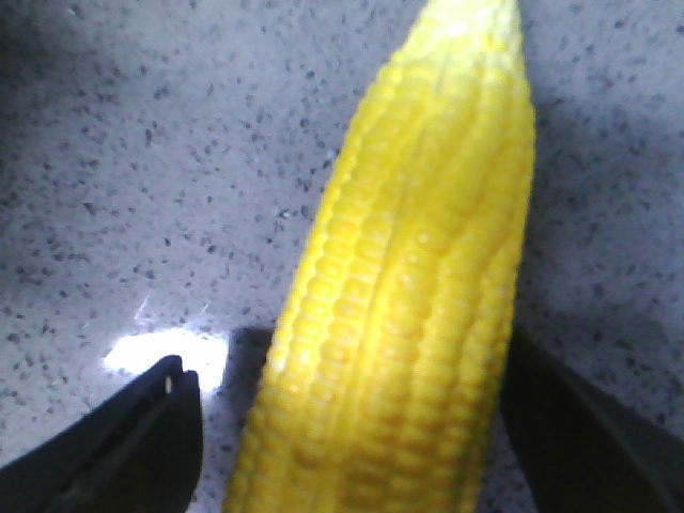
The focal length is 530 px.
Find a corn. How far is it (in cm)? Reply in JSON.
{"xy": [371, 414], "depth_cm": 9.3}
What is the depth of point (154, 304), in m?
0.146
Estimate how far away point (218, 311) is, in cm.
14.4
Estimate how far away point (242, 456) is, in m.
0.106
